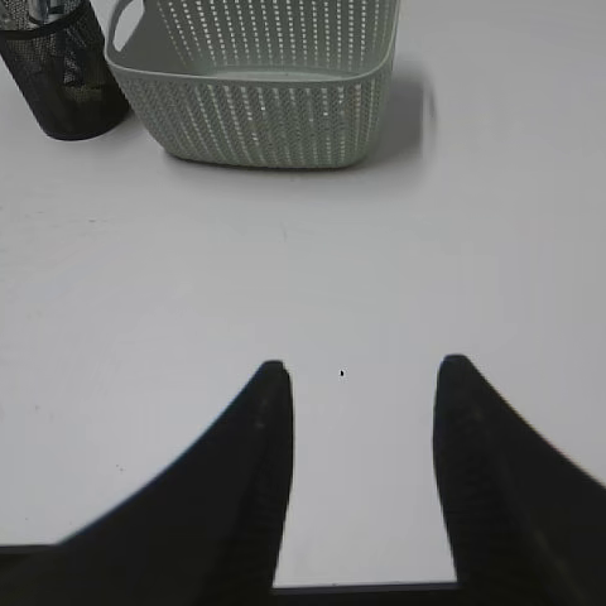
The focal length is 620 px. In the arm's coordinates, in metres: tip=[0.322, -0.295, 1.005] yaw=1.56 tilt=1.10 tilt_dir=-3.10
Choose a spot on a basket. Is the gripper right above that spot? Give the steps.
Basket: pixel (261, 89)
Where the gripper would land: below the picture
Offset right in the picture ≈ -0.073 m
Offset up in the picture ≈ 0.292 m
Picture right, in the arm's axes = (cos(yaw), sin(yaw)) = (cos(1.56), sin(1.56)) = (0.011, 1.000)
Picture up, in the arm's axes = (-sin(yaw), cos(yaw)) = (-1.000, 0.011)
Move = offset right * picture right + offset up * picture up = -0.073 * (0.011, 1.000) + 0.292 * (-1.000, 0.011) = (-0.293, -0.070) m
Target = tip + move = (0.322, -0.295) + (-0.293, -0.070) = (0.029, -0.365) m
Length of the move = sqrt((-0.293)^2 + (-0.070)^2) = 0.301 m
Lined up (within 0.02 m)? 0.301 >= 0.02, so no
